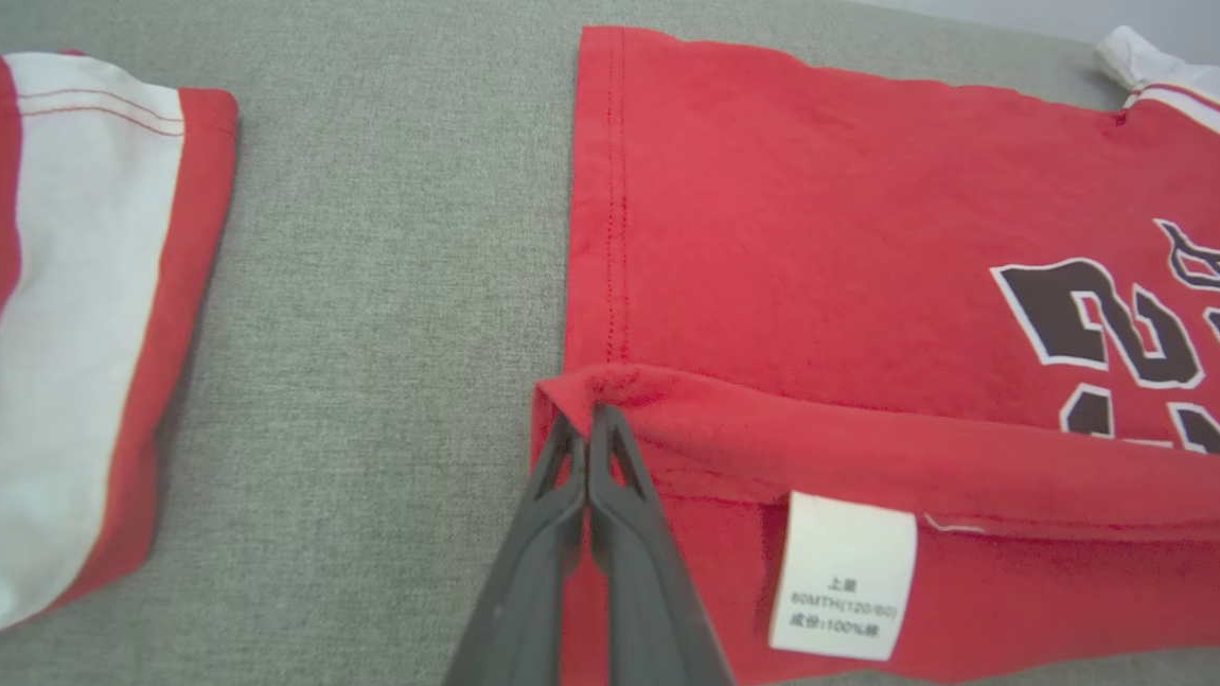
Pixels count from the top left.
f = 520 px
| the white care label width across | 2.5 cm |
